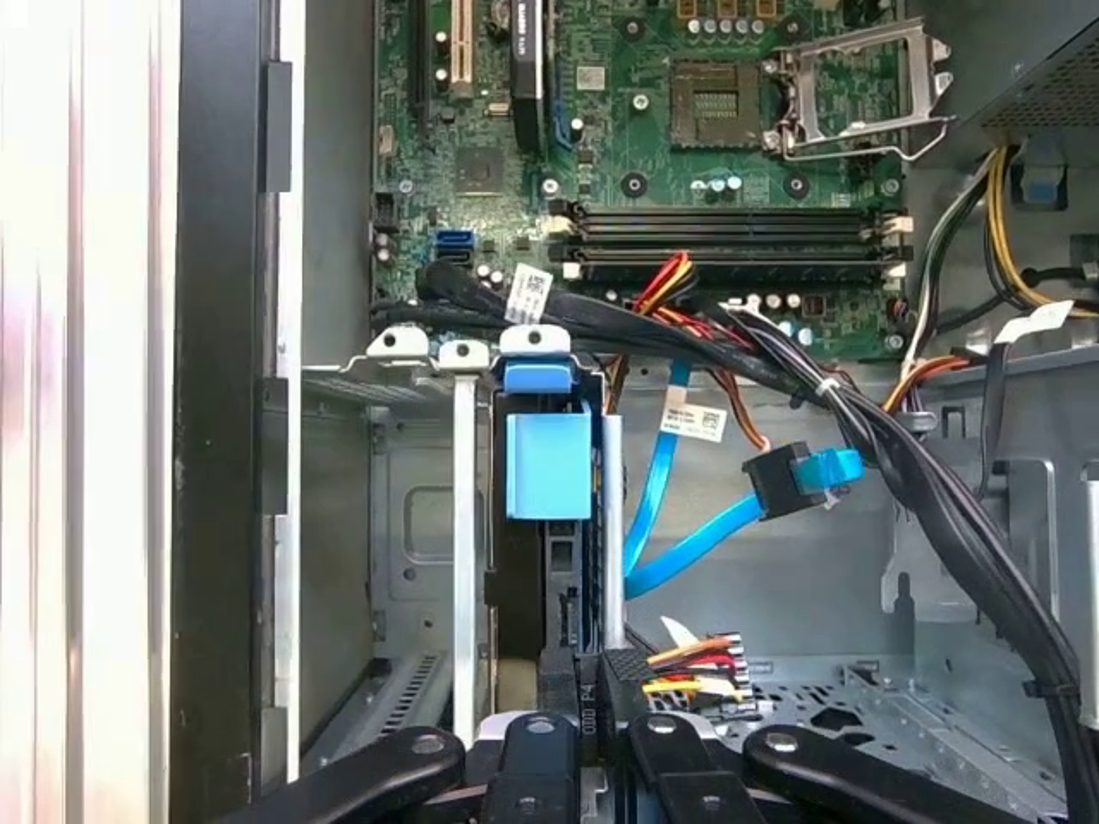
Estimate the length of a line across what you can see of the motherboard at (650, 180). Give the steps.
True size: about 24.3 cm
Endpoints: (375, 180), (902, 180)
Apparent size = 902 - 375 = 527 px
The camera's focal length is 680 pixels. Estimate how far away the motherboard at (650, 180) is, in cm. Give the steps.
Depth = focal length * true size / apparent size = 680 * 24.3 / 527 = 31.4 cm
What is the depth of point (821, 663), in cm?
31.9
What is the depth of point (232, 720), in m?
0.150
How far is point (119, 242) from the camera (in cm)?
33.2
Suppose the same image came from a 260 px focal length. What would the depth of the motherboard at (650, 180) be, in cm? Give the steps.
Depth = focal length * true size / apparent size = 260 * 24.3 / 527 = 12.0 cm
